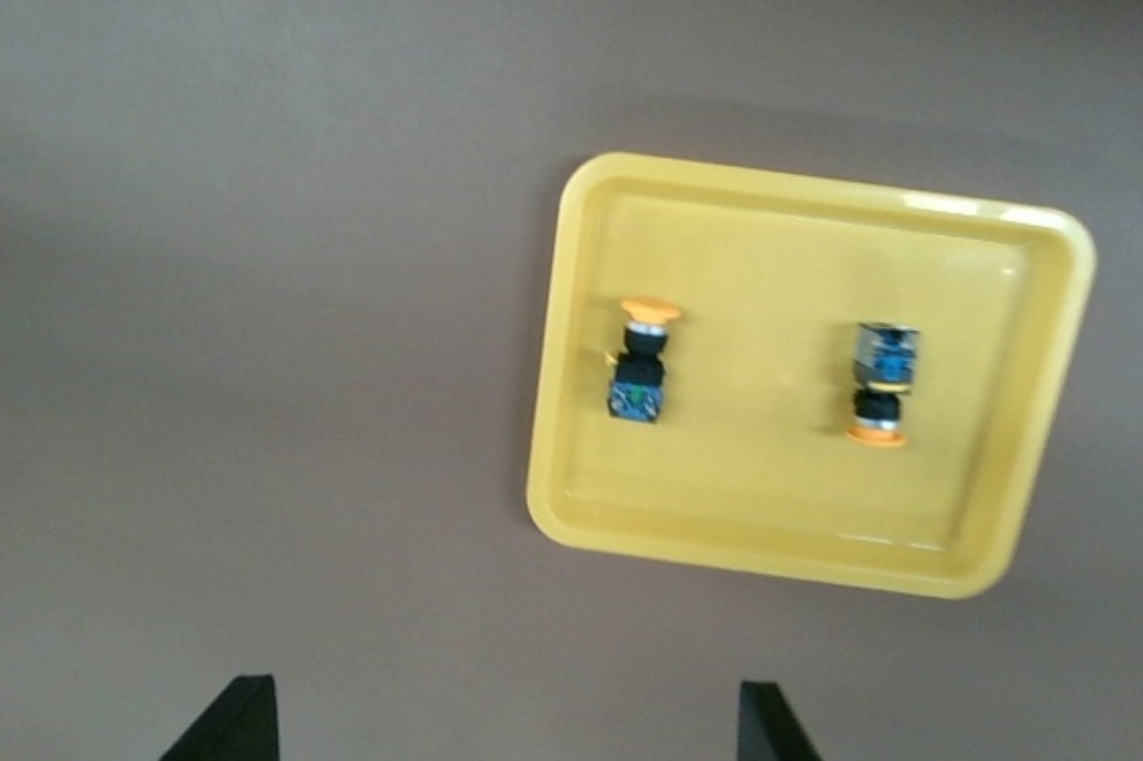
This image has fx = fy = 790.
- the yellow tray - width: 33.5 cm
